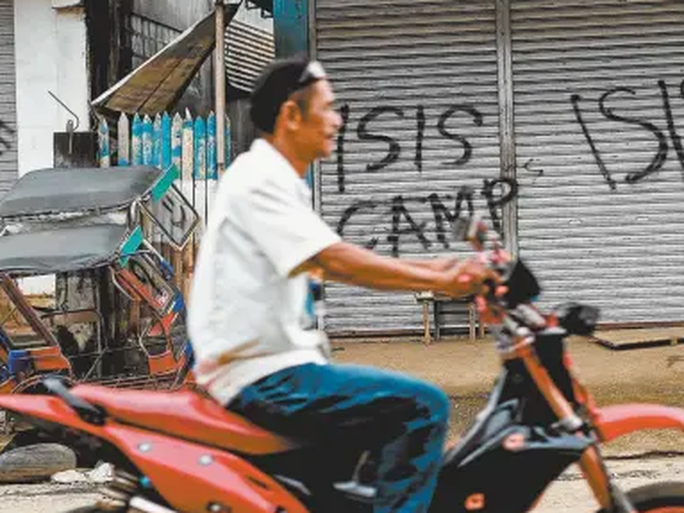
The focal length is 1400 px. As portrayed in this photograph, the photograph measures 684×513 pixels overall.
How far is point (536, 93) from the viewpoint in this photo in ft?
35.0

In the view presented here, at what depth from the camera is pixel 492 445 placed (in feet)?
11.9

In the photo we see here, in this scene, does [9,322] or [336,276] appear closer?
[336,276]

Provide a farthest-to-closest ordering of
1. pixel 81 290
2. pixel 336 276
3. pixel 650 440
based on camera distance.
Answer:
pixel 81 290 → pixel 650 440 → pixel 336 276

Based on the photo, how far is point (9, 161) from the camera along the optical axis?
37.7ft

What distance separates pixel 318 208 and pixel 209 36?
1561 mm

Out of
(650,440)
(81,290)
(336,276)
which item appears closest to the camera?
(336,276)

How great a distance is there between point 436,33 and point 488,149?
0.97 meters

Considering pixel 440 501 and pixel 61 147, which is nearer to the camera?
pixel 440 501

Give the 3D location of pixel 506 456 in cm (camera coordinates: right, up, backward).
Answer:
(43, -52, -361)

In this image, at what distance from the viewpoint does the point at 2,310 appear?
10636 millimetres

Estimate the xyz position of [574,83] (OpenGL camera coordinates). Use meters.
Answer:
(1.77, 1.32, -10.64)

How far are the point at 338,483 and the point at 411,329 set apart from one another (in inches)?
285

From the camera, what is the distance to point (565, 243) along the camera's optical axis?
420 inches

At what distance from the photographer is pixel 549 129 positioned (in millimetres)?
10676

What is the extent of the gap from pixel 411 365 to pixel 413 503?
20.2 ft

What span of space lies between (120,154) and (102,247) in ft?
6.35

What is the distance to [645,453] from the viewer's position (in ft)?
24.8

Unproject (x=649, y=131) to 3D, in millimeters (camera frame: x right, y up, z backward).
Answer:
(2336, 951, -10580)

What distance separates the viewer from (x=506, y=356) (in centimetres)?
365

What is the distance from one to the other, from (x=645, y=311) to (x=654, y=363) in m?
1.39

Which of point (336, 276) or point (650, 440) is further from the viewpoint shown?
point (650, 440)

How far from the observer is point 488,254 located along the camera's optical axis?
3.54 meters
